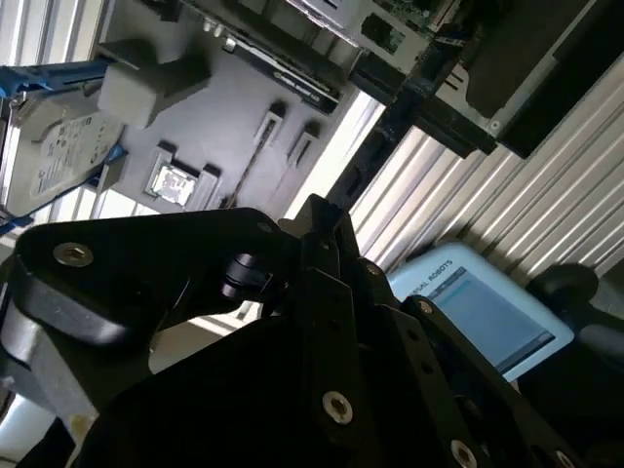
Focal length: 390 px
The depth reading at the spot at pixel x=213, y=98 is 34.9 cm.
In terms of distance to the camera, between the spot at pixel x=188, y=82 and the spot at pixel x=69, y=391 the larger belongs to the spot at pixel x=188, y=82.
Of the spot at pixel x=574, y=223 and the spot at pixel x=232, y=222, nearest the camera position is the spot at pixel x=232, y=222.
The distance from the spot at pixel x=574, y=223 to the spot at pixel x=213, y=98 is 39.5 cm.
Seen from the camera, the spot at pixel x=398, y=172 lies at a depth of 38.3 cm.
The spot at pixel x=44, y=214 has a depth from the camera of 41.8 cm.
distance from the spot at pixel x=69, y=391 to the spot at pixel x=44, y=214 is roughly 44.0 cm
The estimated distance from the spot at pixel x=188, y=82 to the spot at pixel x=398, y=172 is 20.9 cm.
